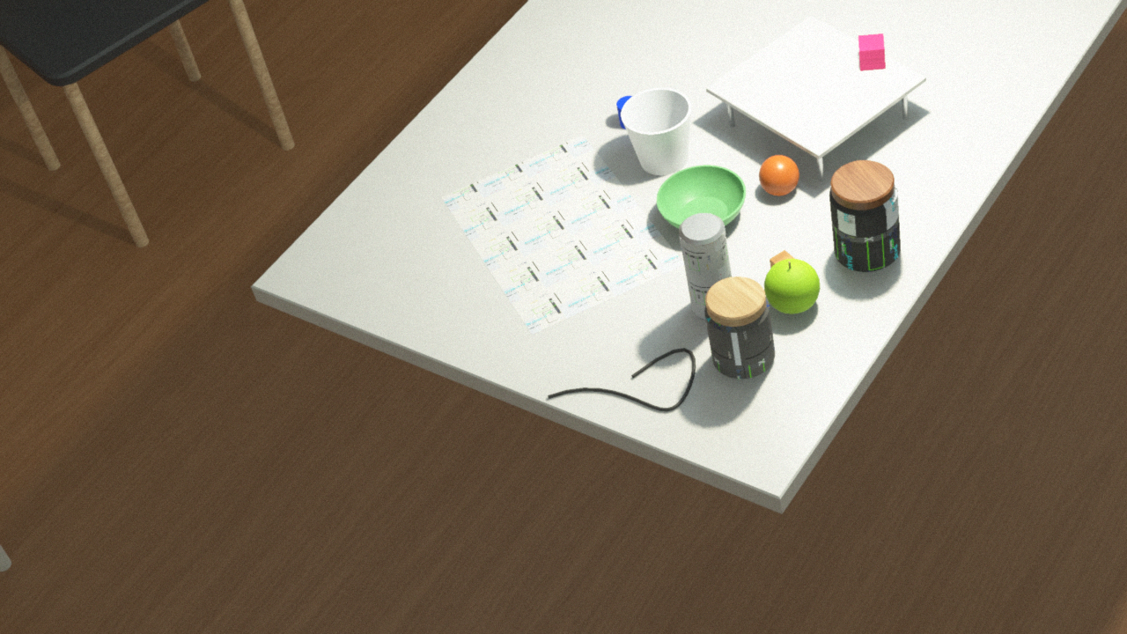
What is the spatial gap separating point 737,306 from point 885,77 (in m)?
0.461

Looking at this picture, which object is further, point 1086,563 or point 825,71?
point 1086,563

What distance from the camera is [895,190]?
2.151 m

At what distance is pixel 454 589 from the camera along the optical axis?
3.072 meters

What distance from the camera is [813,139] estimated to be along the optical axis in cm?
228.7

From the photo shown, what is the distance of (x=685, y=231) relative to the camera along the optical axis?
2.115 metres

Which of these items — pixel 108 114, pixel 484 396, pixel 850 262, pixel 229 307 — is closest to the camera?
pixel 850 262

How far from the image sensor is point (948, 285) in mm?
3356

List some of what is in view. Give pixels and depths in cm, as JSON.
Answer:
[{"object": "cup", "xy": [659, 129], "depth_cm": 241.4}, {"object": "jar", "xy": [740, 328], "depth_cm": 206.0}]

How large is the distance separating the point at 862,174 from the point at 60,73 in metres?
1.889

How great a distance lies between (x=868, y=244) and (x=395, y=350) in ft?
1.933

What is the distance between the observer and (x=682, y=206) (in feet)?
7.659

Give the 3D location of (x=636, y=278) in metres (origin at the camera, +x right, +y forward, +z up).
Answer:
(0.089, 2.266, 0.047)

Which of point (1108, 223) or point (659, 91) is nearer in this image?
point (659, 91)

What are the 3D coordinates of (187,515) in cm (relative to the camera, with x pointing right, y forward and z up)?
(-67.1, 328.5, -35.4)

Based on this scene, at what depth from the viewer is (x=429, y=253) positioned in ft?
7.747

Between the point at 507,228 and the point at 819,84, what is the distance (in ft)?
1.444

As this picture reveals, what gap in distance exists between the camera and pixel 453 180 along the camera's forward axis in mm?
2452
